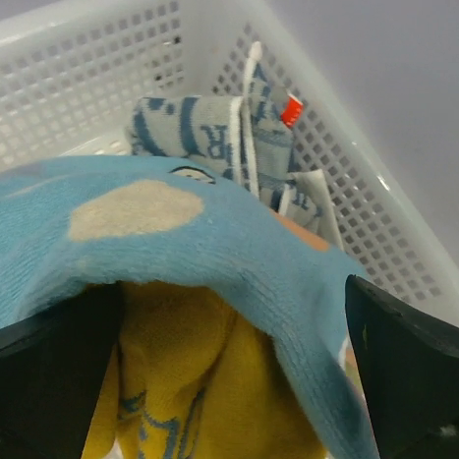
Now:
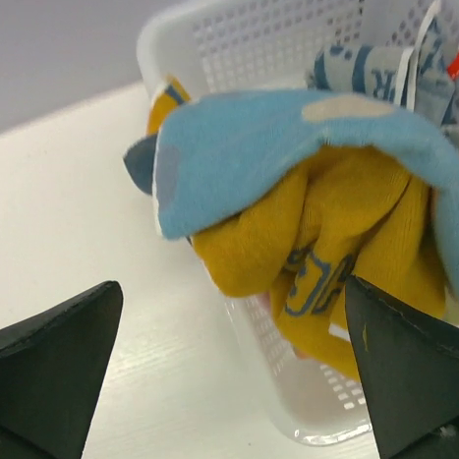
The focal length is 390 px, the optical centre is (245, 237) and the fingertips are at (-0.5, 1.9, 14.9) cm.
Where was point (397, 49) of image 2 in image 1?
[224, 100]
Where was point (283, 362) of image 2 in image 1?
out of view
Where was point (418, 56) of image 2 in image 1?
[248, 105]
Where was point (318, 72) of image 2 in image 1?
[140, 130]
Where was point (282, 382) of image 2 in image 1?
out of view
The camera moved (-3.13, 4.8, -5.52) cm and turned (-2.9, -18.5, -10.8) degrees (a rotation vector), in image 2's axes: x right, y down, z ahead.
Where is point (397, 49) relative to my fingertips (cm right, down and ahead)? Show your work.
Match in image 1: (224, 100)
Lens distortion: small
With the camera's turn undone = (224, 100) rotated by (2.9, 18.5, 10.8) degrees = (383, 81)
Disparity in y = 81 - 49 = 32 px
Pixels from centre = 81 - 237 = -156 px
Depth = (focal length · move down - pixels from centre · move ahead) / disparity = (390 · 4.8 - (-156) · (-5.52)) / 32 = (1872 - 861.12) / 32 = 1010.88 / 32 = 31.6 cm
Right of the camera ≈ 12.5 cm
Down from the camera ≈ -15.4 cm
Offset = (right, down, depth) - fingertips = (12.5, -15.4, 31.6) - (-0.5, 1.9, 14.9) = (13.0, -17.3, 16.7) cm
Between the fingers? no
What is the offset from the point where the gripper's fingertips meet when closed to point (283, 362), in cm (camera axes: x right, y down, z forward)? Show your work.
Match in image 1: out of view, so can't triangulate
Estimated depth ≈ 28.6 cm
Right of the camera = (x - centre x) · depth / focal length = (283 - 245) · 28.6 / 390 = 2.8 cm
Down from the camera = (y - centre y) · depth / focal length = (362 - 237) · 28.6 / 390 = 9.2 cm
Offset = (right, down, depth) - fingertips = (2.8, 9.2, 28.6) - (-0.5, 1.9, 14.9) = (3.3, 7.3, 13.7) cm
Between the fingers? no
